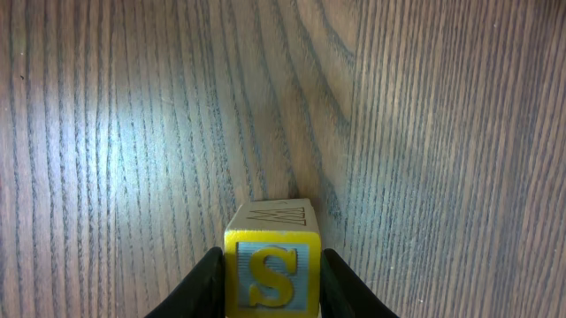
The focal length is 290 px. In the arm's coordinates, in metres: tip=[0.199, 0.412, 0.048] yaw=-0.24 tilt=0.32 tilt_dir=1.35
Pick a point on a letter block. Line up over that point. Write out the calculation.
Letter block: at (270, 266)
Spot straight below the gripper: (279, 263)
Error right in the picture ≈ -0.002 m
Error up in the picture ≈ 0.005 m
Picture right, in the arm's axes = (cos(yaw), sin(yaw)) = (cos(-0.24), sin(-0.24)) = (0.971, -0.238)
Picture up, in the arm's axes = (-sin(yaw), cos(yaw)) = (0.238, 0.971)
Move = error right × picture right + error up × picture up = -0.002 × (0.971, -0.238) + 0.005 × (0.238, 0.971) = (-0.001, 0.005) m
New position = tip + move = (0.199, 0.412) + (-0.001, 0.005) = (0.198, 0.417) m
Length of the move = √((-0.001)² + 0.005²) = 0.005 m
Lined up before the move (within 0.02 m)? 0.005 < 0.02, so yes
